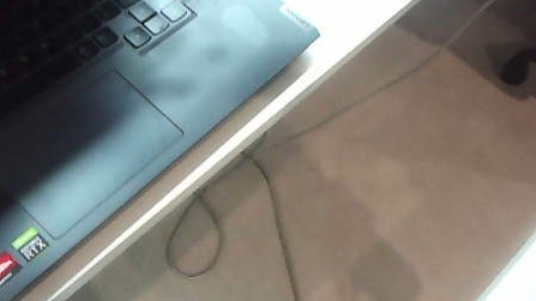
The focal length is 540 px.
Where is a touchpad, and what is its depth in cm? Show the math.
Pixel: (86, 146)
Endpoints: (20, 201), (143, 99)
Span in pixels = sqrt((143 - 20)**2 + (201 - 99)**2) = 160 px
Real span ~ 11.6 cm
Distance = focal length * real span / span in pixels = 540 * 11.6 / 160 = 39.1 cm
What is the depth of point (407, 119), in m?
1.43
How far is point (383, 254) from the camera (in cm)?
124.4
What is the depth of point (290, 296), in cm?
116.4
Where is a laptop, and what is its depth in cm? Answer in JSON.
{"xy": [17, 47], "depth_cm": 41.2}
